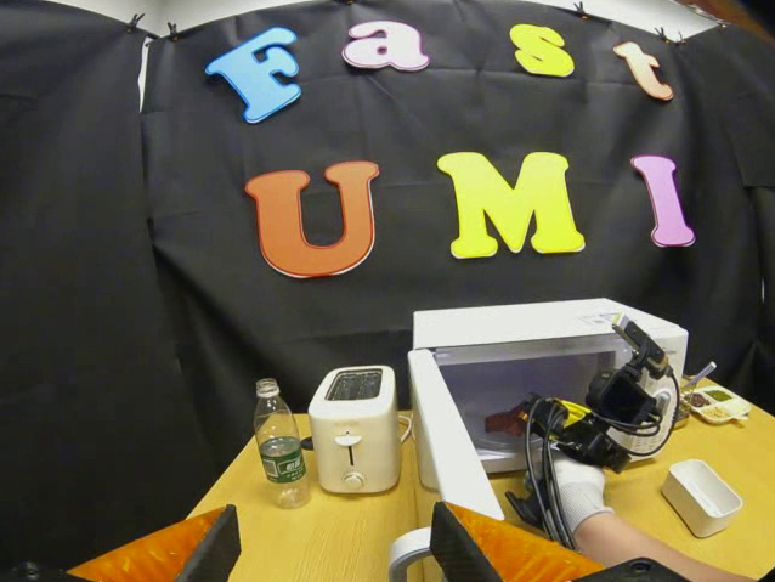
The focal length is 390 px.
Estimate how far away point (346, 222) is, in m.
0.827
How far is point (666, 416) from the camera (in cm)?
41.2
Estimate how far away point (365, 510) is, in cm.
49.1
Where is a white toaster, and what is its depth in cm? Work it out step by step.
Location: (356, 455)
Endpoints: (311, 433), (397, 427)
Size in the image = √((397 − 311)² + (433 − 427)²) = 86 px
Actual size ≈ 11.7 cm
Depth = focal length × actual size ÷ size in the image = 390 × 11.7 ÷ 86 = 53.1 cm
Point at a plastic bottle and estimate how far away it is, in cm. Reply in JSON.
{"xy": [276, 424], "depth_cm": 48.8}
